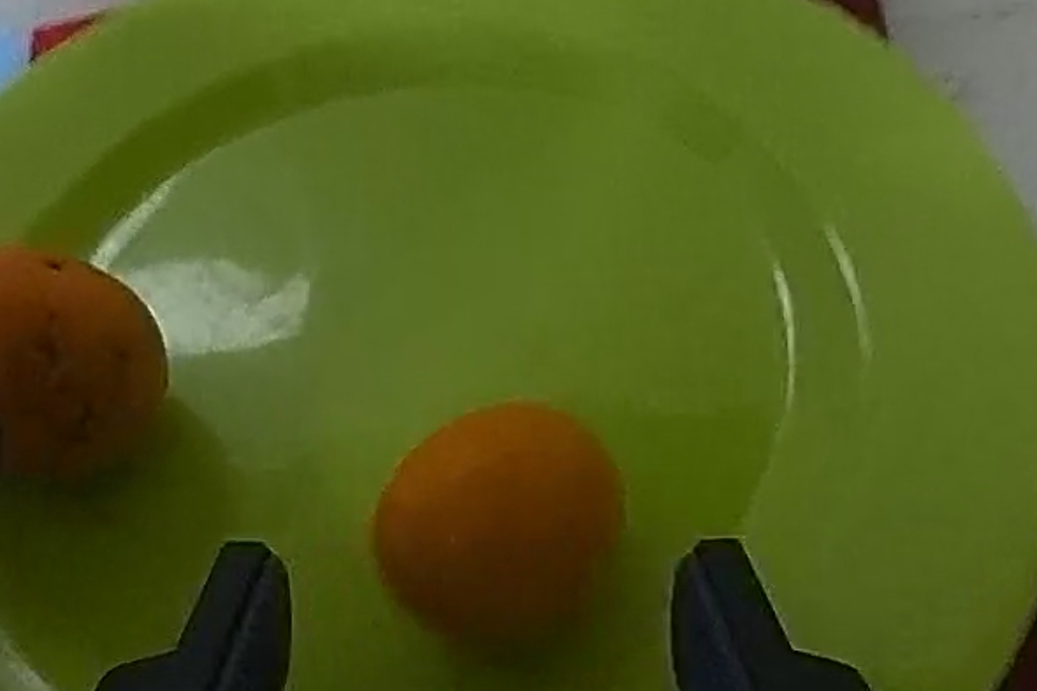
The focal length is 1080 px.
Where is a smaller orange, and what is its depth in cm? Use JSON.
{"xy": [501, 540], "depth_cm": 13.0}
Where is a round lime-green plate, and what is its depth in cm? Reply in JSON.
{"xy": [642, 159], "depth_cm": 20.5}
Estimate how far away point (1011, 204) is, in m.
0.169
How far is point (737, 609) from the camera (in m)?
0.101
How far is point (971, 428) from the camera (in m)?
0.146
